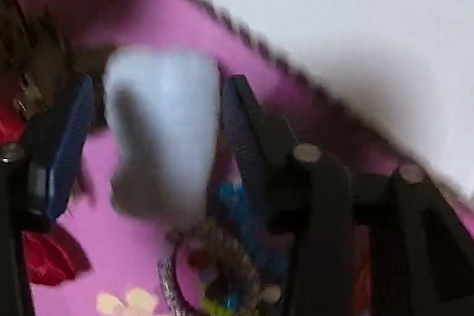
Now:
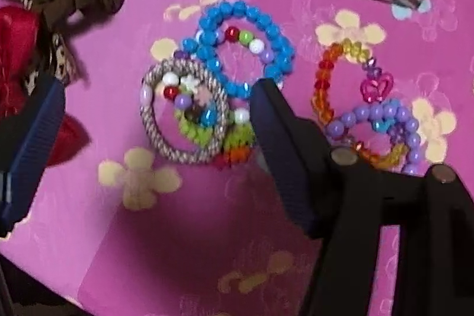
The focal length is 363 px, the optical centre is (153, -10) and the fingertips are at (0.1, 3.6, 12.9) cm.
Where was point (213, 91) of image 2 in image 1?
[243, 269]
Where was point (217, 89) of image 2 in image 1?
[248, 267]
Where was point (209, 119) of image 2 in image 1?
[233, 301]
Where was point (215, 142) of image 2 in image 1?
out of view
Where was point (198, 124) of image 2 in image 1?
[220, 303]
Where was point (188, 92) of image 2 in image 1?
[215, 264]
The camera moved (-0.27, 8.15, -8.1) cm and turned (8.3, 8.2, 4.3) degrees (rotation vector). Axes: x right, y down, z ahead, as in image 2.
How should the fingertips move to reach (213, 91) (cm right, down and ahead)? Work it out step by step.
Same point in image 1: (243, 269)
Lens distortion: too large to triangulate
Estimated depth: about 18.6 cm
Right of the camera: about 3.2 cm
Down from the camera: about 5.4 cm
From the fingertips = (right, down, depth) - fingertips = (3.2, 5.4, 18.6) - (0.1, 3.6, 12.9) = (3.1, 1.8, 5.7) cm
Between the fingers? no
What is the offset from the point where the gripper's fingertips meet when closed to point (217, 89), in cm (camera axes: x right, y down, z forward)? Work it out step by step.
Same point in image 1: (248, 267)
Lens distortion: too large to triangulate
Estimated depth: about 18.5 cm
Right of the camera: about 3.4 cm
Down from the camera: about 5.3 cm
From the fingertips = (right, down, depth) - fingertips = (3.4, 5.3, 18.5) - (0.1, 3.6, 12.9) = (3.3, 1.7, 5.6) cm
Between the fingers? no
